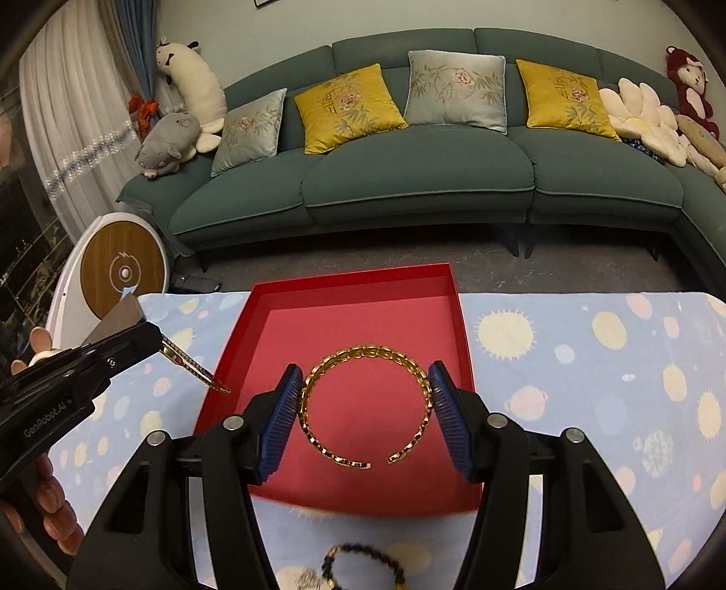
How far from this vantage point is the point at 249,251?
1318 mm

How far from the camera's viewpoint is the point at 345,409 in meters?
0.25

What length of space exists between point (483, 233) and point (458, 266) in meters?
0.22

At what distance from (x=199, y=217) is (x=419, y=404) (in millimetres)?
1087

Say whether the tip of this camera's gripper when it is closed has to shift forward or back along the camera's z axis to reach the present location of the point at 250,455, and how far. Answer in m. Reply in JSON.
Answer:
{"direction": "back", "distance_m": 0.064}

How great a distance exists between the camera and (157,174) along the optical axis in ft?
3.05

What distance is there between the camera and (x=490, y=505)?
4.6cm

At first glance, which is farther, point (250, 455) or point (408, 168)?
point (408, 168)

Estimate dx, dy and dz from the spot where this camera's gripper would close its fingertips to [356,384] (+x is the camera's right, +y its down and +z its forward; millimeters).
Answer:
(-8, 52, 135)

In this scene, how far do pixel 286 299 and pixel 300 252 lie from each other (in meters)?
0.89

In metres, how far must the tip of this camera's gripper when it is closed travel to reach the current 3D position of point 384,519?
0.14

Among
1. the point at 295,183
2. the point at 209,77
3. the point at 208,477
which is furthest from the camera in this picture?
the point at 209,77

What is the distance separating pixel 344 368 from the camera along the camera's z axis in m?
0.28

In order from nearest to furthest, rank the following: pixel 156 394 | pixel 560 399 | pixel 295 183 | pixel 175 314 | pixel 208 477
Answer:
pixel 208 477 → pixel 560 399 → pixel 156 394 → pixel 175 314 → pixel 295 183

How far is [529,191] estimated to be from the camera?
64.9 centimetres

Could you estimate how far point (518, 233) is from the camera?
856 millimetres

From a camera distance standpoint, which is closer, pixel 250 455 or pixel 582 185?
pixel 250 455

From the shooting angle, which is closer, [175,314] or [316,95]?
[175,314]

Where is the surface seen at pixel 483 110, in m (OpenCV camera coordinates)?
(0.449, -0.689, 0.811)

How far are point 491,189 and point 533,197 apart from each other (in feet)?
0.46

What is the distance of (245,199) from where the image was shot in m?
0.88

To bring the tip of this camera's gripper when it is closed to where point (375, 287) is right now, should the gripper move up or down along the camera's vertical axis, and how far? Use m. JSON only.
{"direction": "up", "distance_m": 0.045}

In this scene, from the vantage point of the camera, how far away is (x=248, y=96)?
3.888ft

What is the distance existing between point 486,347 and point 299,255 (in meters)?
1.03

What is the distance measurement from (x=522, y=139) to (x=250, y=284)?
1190 millimetres

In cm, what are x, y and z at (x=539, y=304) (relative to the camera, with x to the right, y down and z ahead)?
(20.2, 1.2, 27.5)

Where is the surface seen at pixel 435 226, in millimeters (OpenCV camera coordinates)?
(298, -283, 1109)
